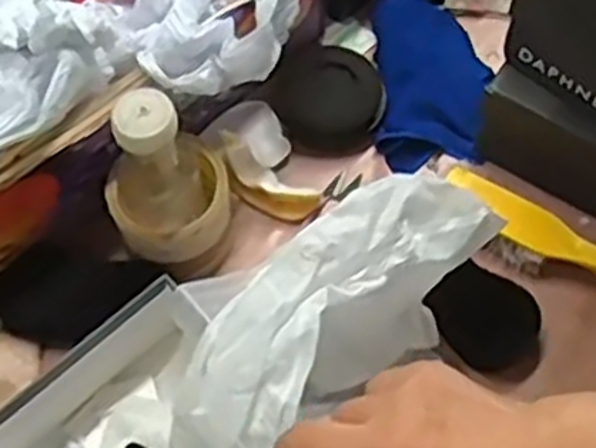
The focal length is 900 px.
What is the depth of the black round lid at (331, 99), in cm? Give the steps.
Edges: (264, 99), (384, 99)
Real size ≈ 10.3 cm
Size in pixels = 384 - 264 = 120 px
Distance = focal length · real size / size in pixels = 900 · 10.3 / 120 = 77.2 cm
